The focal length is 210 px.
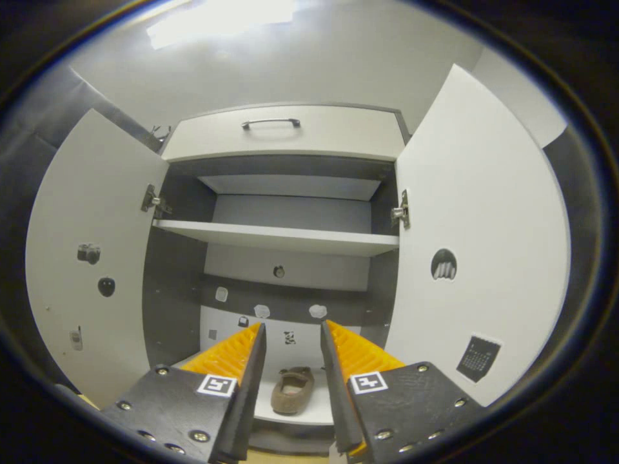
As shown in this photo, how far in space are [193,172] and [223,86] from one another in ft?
3.97

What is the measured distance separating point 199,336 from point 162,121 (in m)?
1.50

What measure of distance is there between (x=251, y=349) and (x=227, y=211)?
570 millimetres

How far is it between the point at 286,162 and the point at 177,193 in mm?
279

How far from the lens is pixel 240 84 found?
1.02m

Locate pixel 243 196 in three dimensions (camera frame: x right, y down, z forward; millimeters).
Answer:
(-203, -125, 609)

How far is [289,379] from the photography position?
0.40m

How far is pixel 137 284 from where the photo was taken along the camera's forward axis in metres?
0.29

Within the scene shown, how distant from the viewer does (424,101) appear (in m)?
1.10

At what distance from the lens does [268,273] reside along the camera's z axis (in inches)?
22.51

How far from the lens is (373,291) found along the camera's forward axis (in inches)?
18.51

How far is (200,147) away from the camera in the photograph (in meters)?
0.35

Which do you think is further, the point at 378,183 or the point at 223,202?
the point at 223,202

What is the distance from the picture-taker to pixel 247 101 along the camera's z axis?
106.7 cm

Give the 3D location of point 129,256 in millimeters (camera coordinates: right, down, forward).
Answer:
(-334, 50, 278)

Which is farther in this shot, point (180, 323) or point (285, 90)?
point (285, 90)

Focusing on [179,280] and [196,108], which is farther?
[196,108]

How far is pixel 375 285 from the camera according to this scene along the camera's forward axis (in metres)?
0.45

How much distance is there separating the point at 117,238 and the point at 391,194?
514mm

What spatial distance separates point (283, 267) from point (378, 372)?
520mm

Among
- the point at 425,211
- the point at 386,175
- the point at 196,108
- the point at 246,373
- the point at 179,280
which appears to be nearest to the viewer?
the point at 246,373

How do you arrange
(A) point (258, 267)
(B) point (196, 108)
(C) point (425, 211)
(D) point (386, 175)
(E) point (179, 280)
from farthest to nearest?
(B) point (196, 108) → (A) point (258, 267) → (E) point (179, 280) → (D) point (386, 175) → (C) point (425, 211)

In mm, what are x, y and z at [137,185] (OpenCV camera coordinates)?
(-321, -104, 281)
